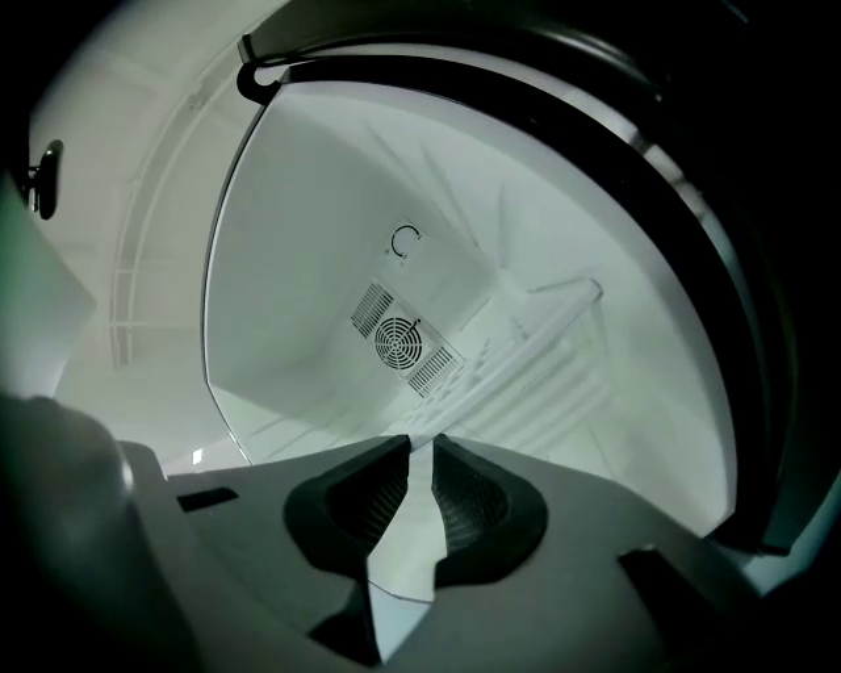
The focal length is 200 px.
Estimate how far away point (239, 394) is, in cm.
23.3
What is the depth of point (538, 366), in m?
0.230
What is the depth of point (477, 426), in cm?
27.6
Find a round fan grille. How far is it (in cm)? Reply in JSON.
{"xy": [396, 343], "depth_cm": 29.5}
